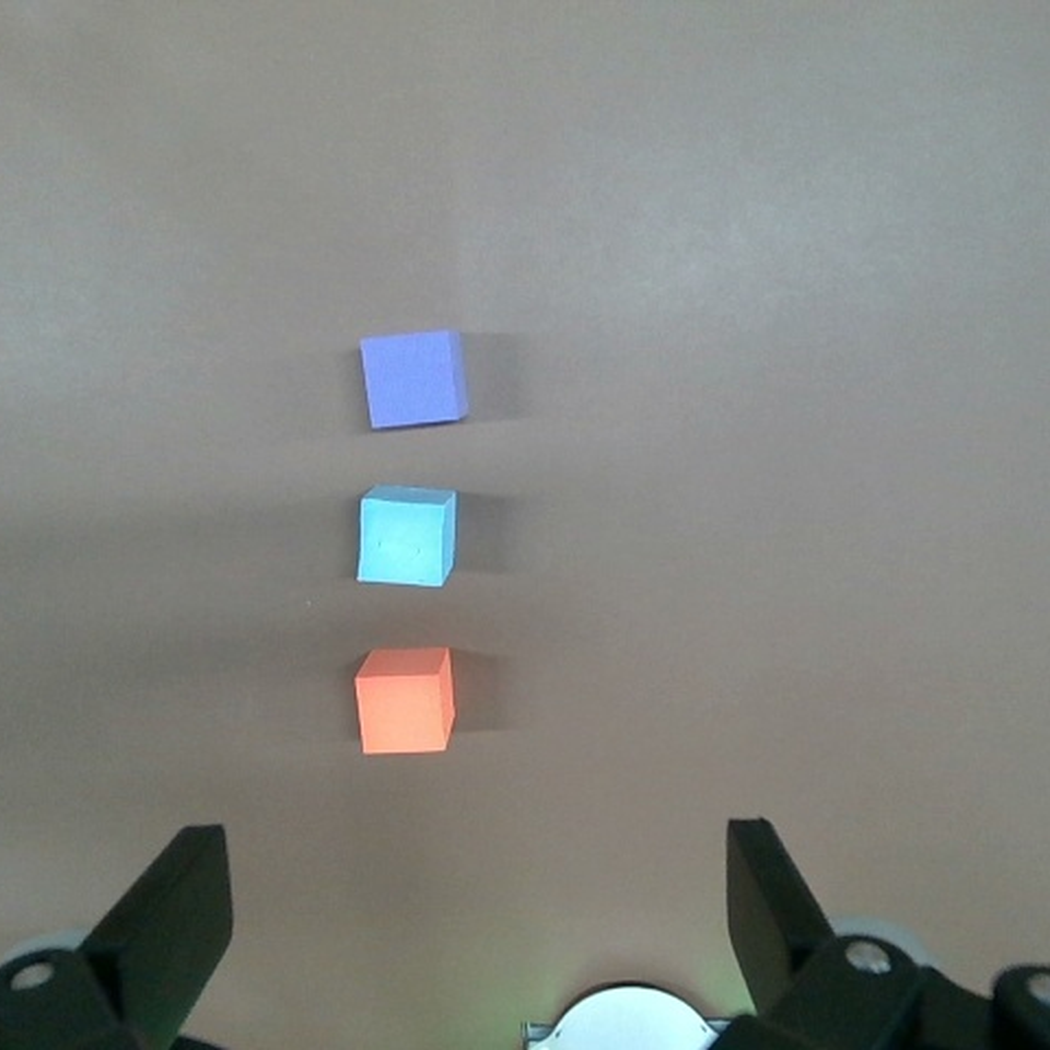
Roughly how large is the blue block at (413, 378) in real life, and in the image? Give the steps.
Physical span ≈ 6.6 cm
Endpoints: (367, 384), (463, 373)
Span in the image = √((463 − 367)² + (384 − 373)²) = 97 px
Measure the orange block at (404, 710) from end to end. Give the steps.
Physical span ≈ 7.5 cm
Endpoints: (402, 651), (407, 752)
Span in the image = √((407 − 402)² + (752 − 651)²) = 101 px
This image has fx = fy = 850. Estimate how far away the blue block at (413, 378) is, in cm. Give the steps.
Distance from the camera = focal length × physical span / span in the image = 850 × 6.6 / 97 = 57.8 cm
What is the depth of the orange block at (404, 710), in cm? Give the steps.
Distance from the camera = focal length × physical span / span in the image = 850 × 7.5 / 101 = 63.1 cm
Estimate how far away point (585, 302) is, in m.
0.610
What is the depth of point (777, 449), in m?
0.625
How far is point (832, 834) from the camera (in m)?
0.688
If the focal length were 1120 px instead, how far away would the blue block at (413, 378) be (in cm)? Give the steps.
Distance from the camera = focal length × physical span / span in the image = 1120 × 6.6 / 97 = 76.2 cm
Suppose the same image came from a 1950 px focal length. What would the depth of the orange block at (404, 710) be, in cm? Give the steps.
Distance from the camera = focal length × physical span / span in the image = 1950 × 7.5 / 101 = 144.8 cm
